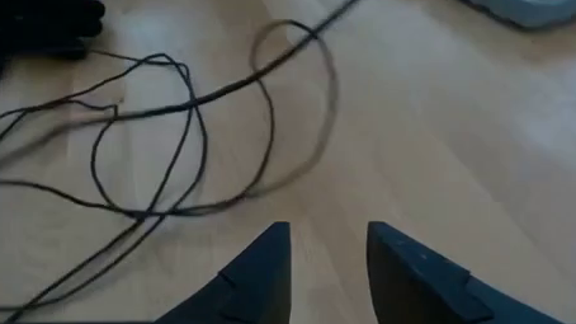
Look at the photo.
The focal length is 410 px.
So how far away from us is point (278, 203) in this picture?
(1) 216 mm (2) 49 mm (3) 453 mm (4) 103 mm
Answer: (1) 216 mm
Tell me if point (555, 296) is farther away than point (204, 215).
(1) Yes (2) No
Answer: (2) No
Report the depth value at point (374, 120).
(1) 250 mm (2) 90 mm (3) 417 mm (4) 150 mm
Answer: (1) 250 mm
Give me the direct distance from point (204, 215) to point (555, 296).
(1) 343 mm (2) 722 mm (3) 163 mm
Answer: (3) 163 mm
